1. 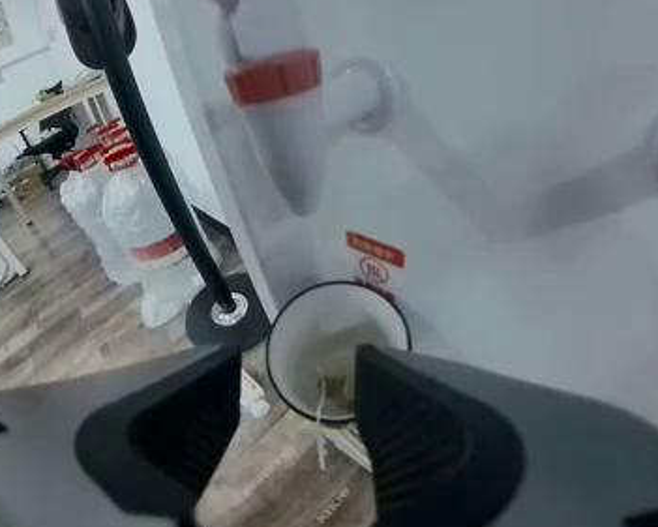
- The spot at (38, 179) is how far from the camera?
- 208.0 cm
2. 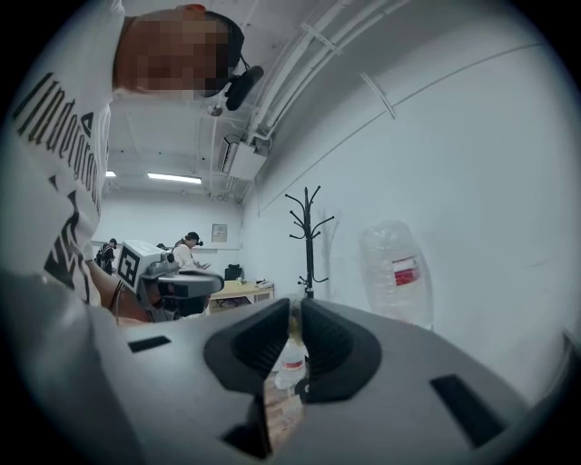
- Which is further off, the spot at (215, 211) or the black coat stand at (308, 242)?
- The spot at (215, 211)
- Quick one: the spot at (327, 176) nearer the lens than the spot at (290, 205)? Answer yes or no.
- Yes
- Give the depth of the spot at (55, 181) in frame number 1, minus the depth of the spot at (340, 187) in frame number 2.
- 103.5 cm
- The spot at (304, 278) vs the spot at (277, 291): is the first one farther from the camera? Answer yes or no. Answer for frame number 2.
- No
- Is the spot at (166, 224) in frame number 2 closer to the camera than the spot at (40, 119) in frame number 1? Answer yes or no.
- No
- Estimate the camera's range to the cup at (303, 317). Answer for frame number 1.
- 17.1 cm
